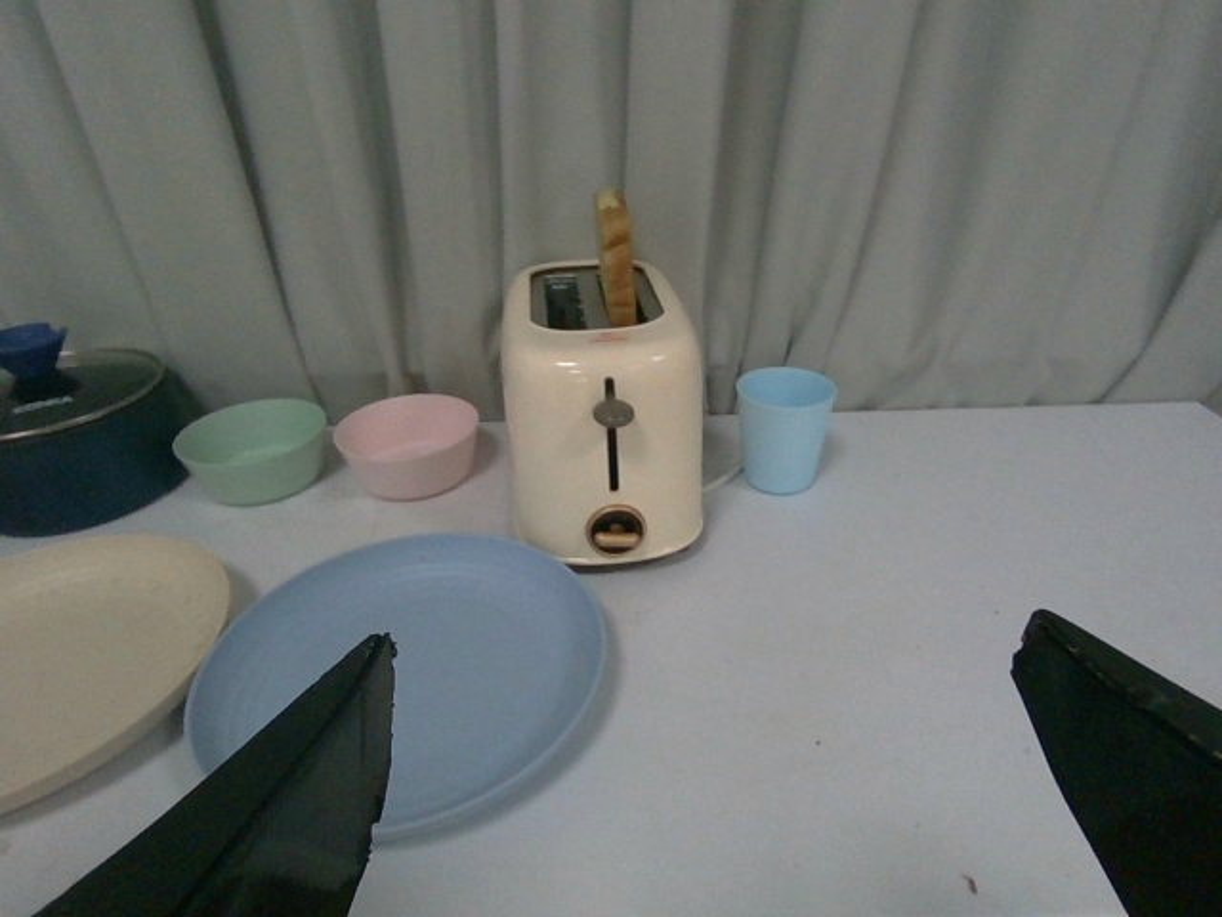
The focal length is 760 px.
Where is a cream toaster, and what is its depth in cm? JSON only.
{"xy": [604, 400], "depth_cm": 46.0}
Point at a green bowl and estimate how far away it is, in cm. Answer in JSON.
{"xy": [243, 467], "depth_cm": 58.9}
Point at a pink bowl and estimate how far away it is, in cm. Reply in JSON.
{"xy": [379, 434], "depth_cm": 66.7}
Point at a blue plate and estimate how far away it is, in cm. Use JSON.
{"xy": [499, 631], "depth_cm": 47.8}
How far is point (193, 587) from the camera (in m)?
0.507
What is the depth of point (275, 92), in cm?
55.8
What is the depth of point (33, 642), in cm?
47.6
